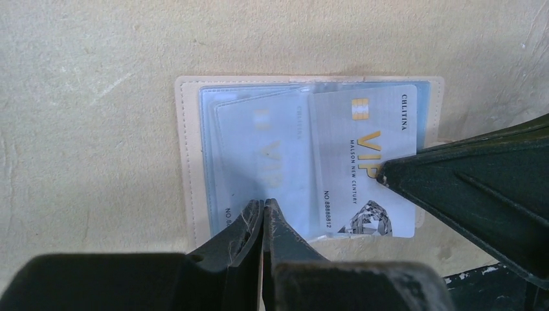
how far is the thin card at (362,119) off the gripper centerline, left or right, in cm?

5.5 centimeters to the right

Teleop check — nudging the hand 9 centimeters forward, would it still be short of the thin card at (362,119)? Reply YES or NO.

NO

